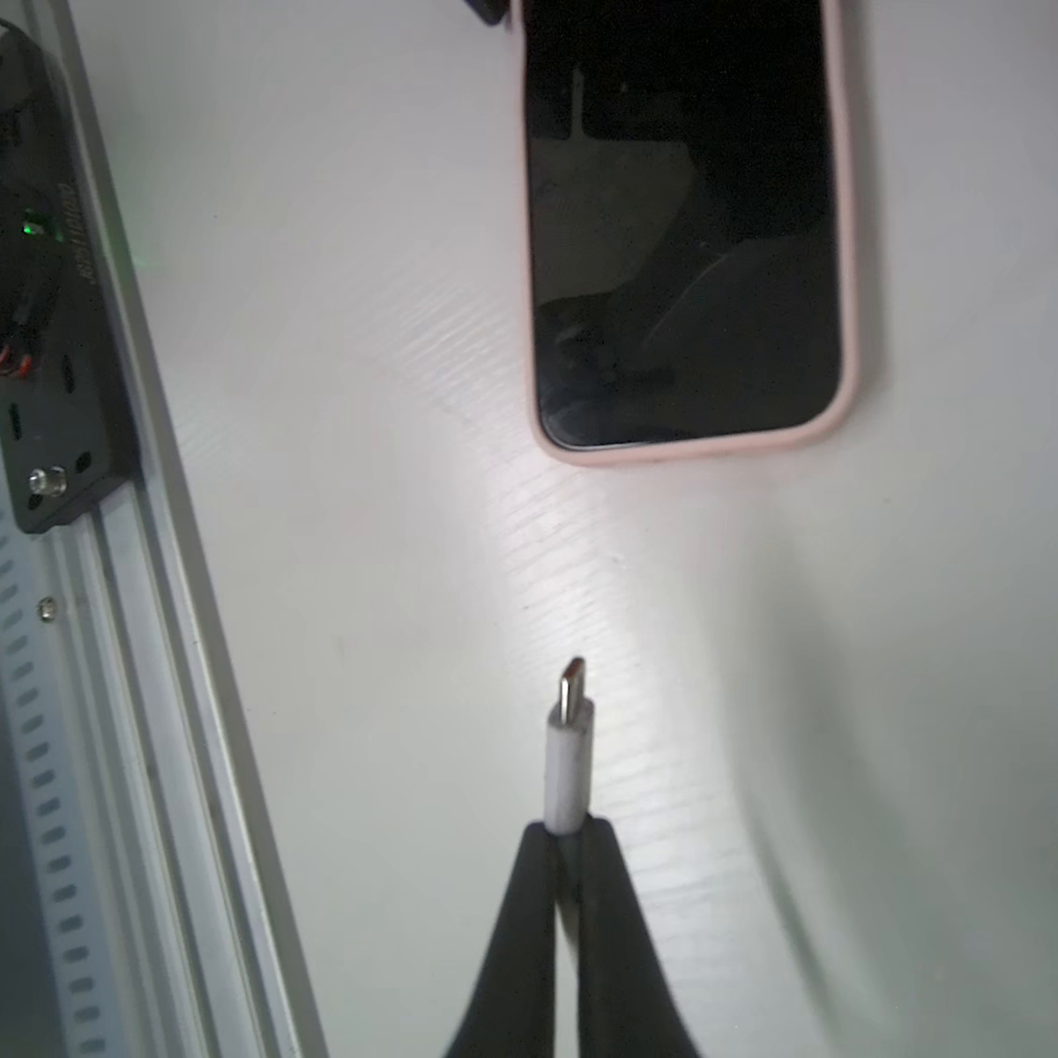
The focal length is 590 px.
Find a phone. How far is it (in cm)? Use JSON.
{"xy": [684, 100], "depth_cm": 14.1}
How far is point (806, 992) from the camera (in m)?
0.13
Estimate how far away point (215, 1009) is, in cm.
21.1
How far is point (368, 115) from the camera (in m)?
0.19
